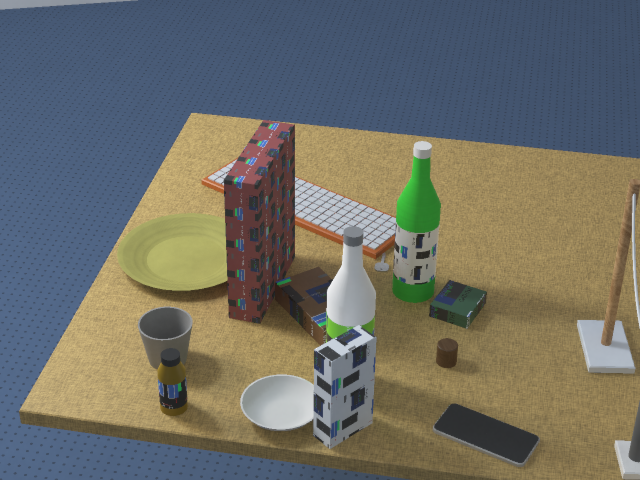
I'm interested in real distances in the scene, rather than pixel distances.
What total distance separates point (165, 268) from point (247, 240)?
27.9cm

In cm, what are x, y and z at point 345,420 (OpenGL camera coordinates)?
(3.9, -27.6, -190.0)

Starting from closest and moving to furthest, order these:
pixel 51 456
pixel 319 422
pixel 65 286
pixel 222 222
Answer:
pixel 319 422 < pixel 222 222 < pixel 51 456 < pixel 65 286

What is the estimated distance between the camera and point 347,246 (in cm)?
186.4

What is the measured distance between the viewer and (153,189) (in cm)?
252.3

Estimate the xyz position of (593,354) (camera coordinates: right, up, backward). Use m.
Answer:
(0.458, -0.192, -2.080)

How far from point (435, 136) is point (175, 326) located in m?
2.346

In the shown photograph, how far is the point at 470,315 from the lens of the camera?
2149 millimetres

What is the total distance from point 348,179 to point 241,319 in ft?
1.690

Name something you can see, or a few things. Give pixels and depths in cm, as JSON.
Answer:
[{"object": "box", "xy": [260, 220], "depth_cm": 205.3}]

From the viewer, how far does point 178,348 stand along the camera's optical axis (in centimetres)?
202.6

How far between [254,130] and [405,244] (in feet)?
2.269

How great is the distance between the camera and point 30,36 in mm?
4910

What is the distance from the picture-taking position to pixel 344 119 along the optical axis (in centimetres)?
437.7

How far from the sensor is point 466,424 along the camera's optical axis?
1.944 metres

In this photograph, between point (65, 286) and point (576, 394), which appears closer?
point (576, 394)

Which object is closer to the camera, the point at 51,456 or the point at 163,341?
the point at 163,341

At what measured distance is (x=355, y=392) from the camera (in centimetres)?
188.5
